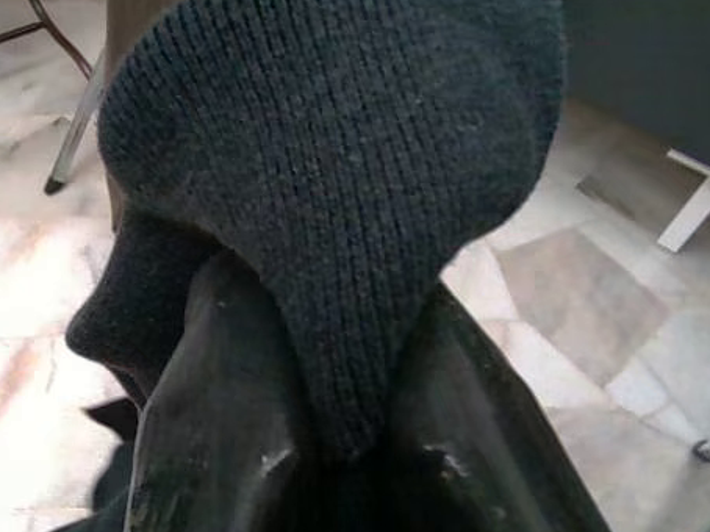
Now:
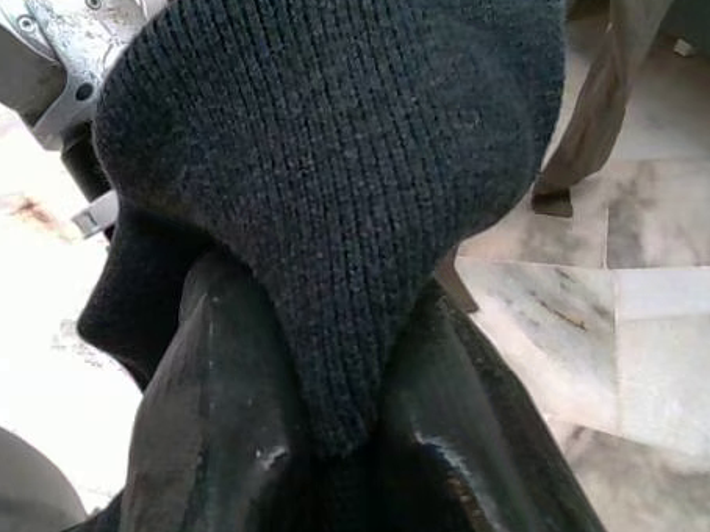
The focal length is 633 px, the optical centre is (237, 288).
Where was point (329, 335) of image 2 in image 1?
on the gripper
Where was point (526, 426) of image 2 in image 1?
on the gripper
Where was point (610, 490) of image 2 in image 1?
hidden
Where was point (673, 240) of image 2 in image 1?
hidden
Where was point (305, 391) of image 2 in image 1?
on the gripper
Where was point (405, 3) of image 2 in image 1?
on the gripper
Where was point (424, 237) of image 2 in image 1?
on the gripper
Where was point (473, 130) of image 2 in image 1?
on the gripper
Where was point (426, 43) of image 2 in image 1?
on the gripper
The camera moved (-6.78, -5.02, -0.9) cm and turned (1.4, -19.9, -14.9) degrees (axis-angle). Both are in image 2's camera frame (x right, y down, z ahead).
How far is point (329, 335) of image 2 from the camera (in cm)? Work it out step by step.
In image 1: it moves with the camera, so can't triangulate
Estimated depth ≈ 6.0 cm
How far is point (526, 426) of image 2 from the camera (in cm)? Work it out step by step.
In image 1: it moves with the camera, so can't triangulate
Estimated depth ≈ 5.6 cm
